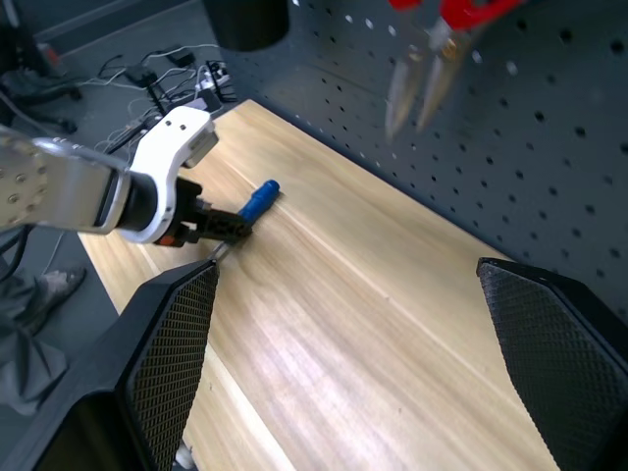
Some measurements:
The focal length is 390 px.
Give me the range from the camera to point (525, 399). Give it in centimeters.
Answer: ~8.3cm
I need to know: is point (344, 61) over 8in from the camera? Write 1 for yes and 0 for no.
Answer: 1
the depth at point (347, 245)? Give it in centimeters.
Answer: ~38.5cm
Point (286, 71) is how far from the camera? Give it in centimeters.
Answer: ~46.8cm
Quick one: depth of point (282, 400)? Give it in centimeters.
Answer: ~30.5cm
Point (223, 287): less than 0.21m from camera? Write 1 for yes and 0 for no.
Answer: 0
